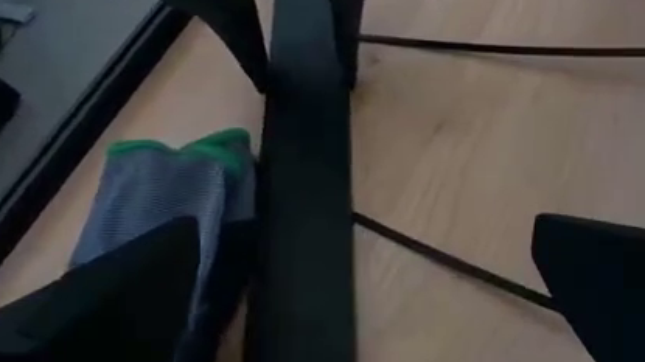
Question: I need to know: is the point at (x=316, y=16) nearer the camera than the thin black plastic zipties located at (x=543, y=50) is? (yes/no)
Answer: No

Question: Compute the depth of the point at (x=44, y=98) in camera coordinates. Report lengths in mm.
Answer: 1811 millimeters

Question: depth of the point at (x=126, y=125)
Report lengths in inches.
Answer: 13.4 inches

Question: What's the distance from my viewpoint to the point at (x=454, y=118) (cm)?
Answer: 26.0 centimeters

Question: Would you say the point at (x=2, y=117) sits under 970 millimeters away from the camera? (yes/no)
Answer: No

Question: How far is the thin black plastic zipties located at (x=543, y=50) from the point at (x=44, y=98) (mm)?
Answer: 1930 millimeters

